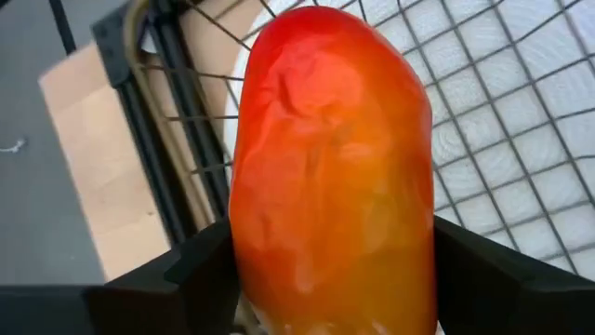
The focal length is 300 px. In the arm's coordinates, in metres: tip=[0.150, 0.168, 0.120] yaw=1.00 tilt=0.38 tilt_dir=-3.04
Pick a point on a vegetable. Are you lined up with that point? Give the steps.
Vegetable: pixel (331, 206)
Where the gripper would land: (327, 222)
Offset right in the picture: about 0.006 m
Offset up in the picture: about 0.012 m
Picture right, in the arm's axes = (cos(yaw), sin(yaw)) = (cos(1.00), sin(1.00)) = (0.540, 0.841)
Picture up, in the arm's axes = (-sin(yaw), cos(yaw)) = (-0.841, 0.540)
Move = offset right * picture right + offset up * picture up = 0.006 * (0.540, 0.841) + 0.012 * (-0.841, 0.540) = (-0.007, 0.012) m
Goal = tip + move = (0.150, 0.168) + (-0.007, 0.012) = (0.143, 0.180) m
Distance to move = sqrt((-0.007)^2 + 0.012^2) = 0.014 m
Lined up (within 0.02 m)? 0.014 < 0.02, so yes
